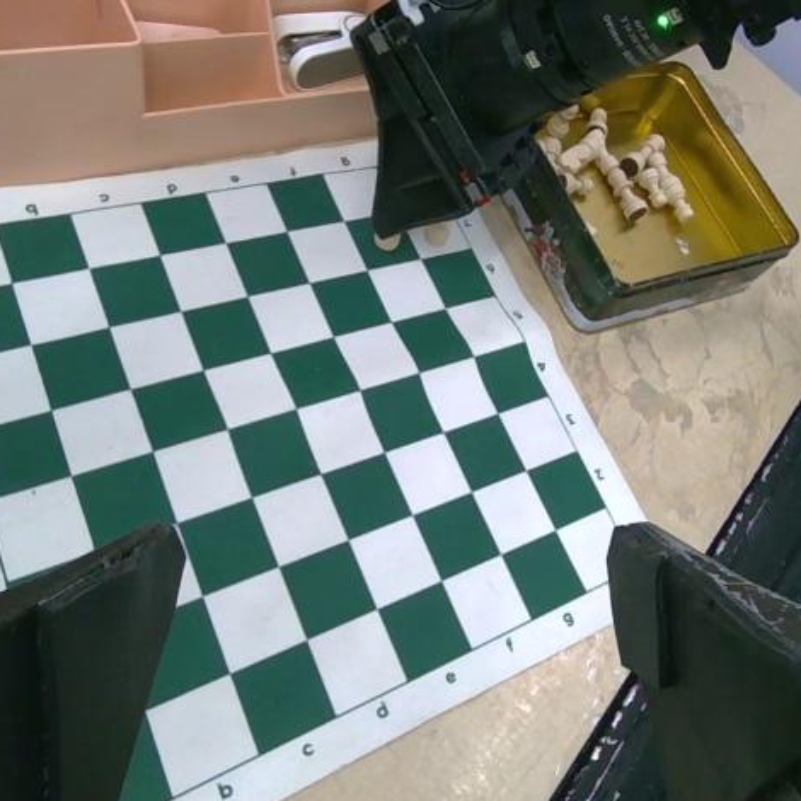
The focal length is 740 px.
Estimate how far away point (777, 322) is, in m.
0.536
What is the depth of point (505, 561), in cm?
38.9
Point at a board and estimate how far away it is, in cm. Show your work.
Position in the image: (222, 374)
Opposite edges: (103, 179), (394, 737)
Size in the image = sqrt((394 - 103)^2 + (737 - 179)^2) = 629 px
Actual size: about 33.3 cm
Distance = focal length * actual size / size in the image = 740 * 33.3 / 629 = 39.2 cm
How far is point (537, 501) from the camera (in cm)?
41.0
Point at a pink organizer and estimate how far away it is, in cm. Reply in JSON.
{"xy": [92, 101], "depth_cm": 36.2}
